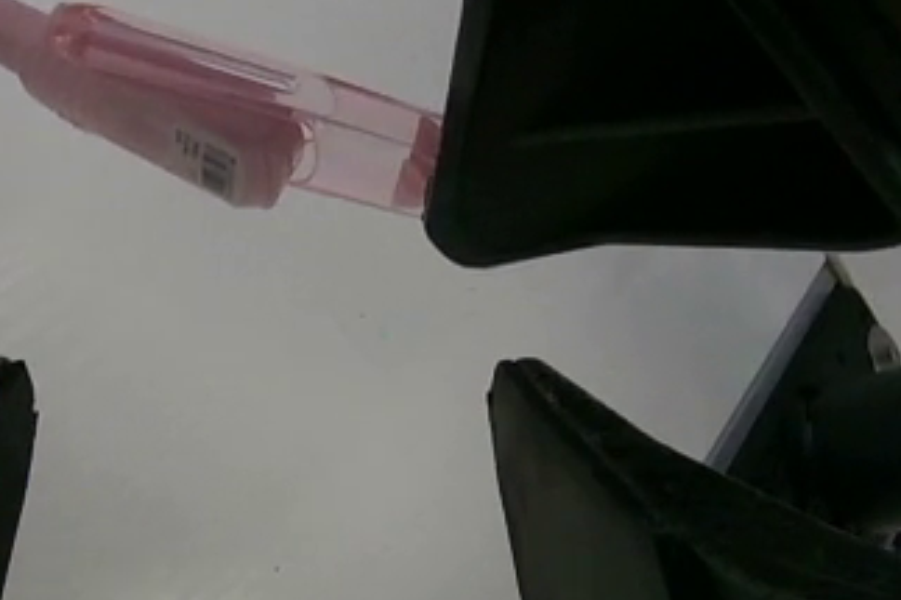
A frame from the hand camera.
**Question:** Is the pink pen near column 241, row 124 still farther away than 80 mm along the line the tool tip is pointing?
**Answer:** No.

